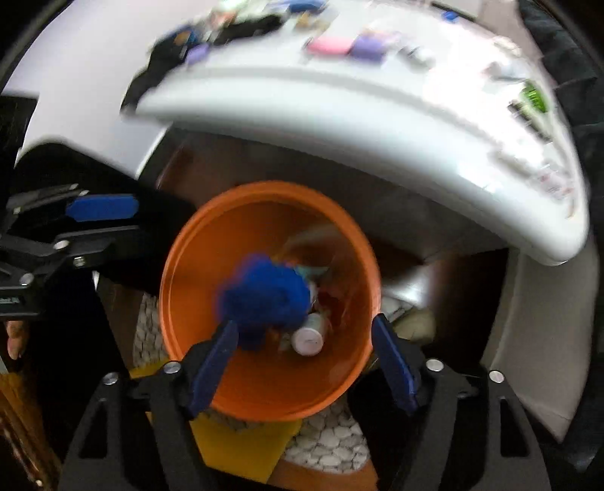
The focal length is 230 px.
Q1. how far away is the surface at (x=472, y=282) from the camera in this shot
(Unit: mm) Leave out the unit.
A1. 407

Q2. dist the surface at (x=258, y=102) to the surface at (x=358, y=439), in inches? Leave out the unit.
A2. 22.5

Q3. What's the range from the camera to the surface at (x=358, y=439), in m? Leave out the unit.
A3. 0.374

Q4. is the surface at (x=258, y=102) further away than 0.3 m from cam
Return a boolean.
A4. False

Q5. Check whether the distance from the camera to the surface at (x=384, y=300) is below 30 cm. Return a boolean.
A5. False

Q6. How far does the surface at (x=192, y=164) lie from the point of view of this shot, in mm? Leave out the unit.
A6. 623

